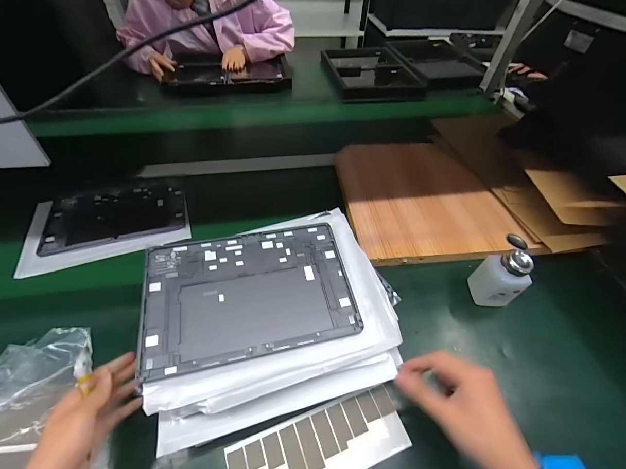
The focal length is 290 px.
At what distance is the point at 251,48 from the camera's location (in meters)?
1.096

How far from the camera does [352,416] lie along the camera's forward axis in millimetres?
381

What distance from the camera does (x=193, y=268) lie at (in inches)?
14.99

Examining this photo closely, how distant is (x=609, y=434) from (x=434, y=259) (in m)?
0.307

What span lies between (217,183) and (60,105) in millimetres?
530

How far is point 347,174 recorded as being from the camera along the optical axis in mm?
650

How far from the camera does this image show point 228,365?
31.4 cm

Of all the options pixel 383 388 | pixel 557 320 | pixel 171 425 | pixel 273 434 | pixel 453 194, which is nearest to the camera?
pixel 171 425

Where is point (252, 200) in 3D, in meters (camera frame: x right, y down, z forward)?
(-0.137, -0.076, 0.656)

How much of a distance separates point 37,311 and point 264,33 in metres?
1.129

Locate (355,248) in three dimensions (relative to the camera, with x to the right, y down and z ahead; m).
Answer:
(0.063, 0.021, 0.423)

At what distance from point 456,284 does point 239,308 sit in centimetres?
38.1

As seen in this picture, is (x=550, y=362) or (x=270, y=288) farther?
(x=550, y=362)

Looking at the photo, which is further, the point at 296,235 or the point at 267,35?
the point at 267,35

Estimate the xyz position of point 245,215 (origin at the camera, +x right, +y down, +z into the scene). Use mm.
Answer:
(-145, -41, 624)

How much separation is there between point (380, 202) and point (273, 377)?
41.1 centimetres

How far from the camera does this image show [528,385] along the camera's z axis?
0.419 m

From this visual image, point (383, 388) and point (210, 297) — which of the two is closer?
point (210, 297)

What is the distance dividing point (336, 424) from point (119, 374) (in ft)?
0.926

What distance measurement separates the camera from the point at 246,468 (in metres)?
0.343

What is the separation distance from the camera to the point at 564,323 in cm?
45.9

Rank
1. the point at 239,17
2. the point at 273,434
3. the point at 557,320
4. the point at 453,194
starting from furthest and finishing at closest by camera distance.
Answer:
the point at 239,17 → the point at 453,194 → the point at 557,320 → the point at 273,434

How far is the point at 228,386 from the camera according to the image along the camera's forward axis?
30.5cm
